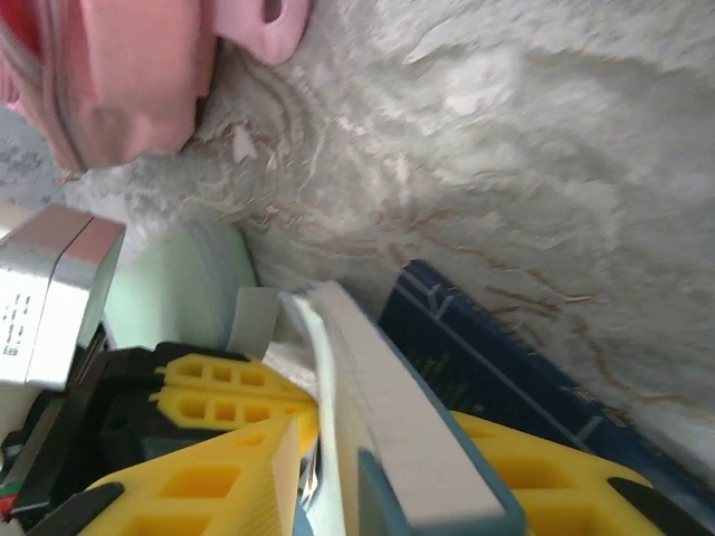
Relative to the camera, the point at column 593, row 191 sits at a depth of 0.103 m.
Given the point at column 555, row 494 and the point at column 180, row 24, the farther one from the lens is the point at column 180, row 24.
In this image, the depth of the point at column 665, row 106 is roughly 0.089 m.
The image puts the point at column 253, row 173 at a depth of 0.213 m.
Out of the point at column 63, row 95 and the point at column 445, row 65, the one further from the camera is the point at column 63, row 95.
